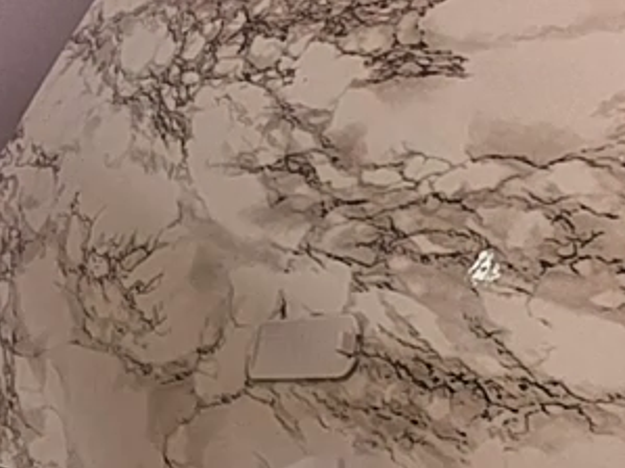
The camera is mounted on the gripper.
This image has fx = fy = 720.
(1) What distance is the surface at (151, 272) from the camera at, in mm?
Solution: 420
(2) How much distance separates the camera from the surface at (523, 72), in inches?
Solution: 11.7
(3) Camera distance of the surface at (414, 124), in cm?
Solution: 32.7
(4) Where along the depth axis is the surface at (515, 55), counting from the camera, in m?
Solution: 0.303
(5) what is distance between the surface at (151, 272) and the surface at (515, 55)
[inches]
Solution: 9.5
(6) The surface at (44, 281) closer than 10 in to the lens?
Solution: No.
